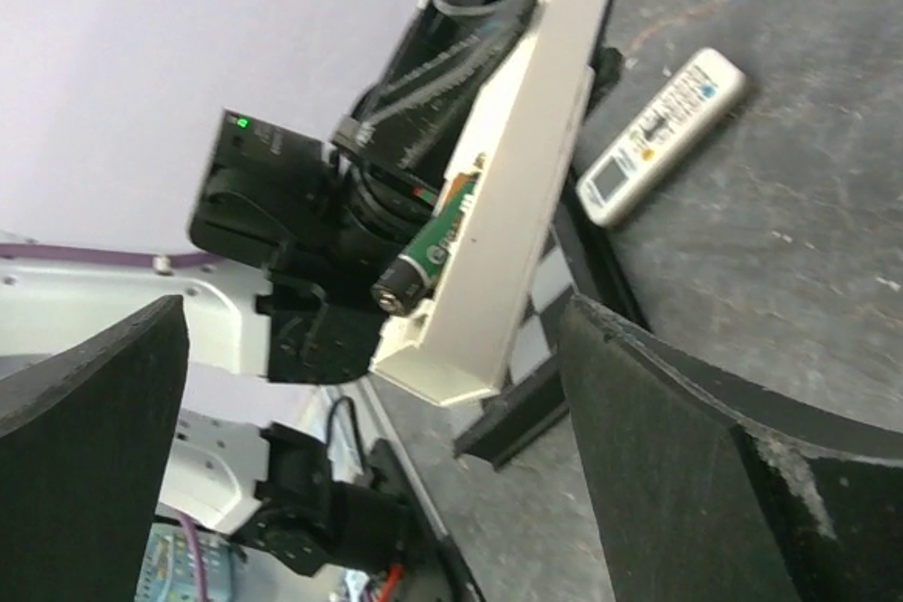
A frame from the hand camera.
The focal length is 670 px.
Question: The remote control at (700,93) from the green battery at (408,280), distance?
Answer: 34.5 cm

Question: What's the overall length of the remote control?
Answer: 13.0 cm

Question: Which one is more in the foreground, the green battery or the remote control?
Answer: The green battery

